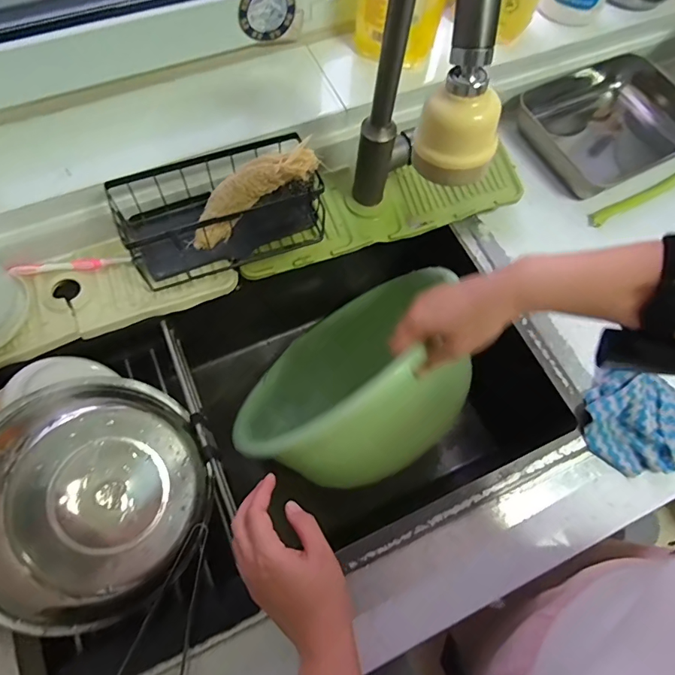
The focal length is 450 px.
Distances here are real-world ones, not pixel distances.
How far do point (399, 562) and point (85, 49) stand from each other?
2.983 ft

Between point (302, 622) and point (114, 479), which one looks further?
point (114, 479)

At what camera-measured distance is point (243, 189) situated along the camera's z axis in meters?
0.49

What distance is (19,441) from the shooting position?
44.8cm

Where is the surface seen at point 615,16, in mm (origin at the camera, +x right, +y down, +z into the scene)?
(425, -490, 695)

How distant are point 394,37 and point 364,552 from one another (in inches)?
19.51

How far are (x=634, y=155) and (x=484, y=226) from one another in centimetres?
37.5

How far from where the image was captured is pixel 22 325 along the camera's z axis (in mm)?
517

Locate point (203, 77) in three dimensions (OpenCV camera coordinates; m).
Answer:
(-0.181, -0.351, 0.604)

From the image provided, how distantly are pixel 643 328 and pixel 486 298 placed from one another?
116 millimetres

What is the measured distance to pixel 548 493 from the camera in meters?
0.50

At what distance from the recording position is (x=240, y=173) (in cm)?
48.5

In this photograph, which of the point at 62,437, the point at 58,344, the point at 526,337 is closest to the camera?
the point at 62,437

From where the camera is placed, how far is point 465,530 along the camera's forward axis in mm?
481

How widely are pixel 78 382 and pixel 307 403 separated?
0.29 meters

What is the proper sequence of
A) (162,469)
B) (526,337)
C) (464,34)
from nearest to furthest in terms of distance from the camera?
(464,34) < (162,469) < (526,337)

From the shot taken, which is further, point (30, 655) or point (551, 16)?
point (551, 16)

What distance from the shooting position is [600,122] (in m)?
0.93

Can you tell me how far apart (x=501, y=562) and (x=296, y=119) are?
60.4 centimetres

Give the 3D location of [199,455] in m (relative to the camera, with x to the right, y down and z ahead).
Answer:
(-0.152, 0.130, 0.492)

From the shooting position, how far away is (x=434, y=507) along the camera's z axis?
1.575 feet

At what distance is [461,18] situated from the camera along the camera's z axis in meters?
0.24
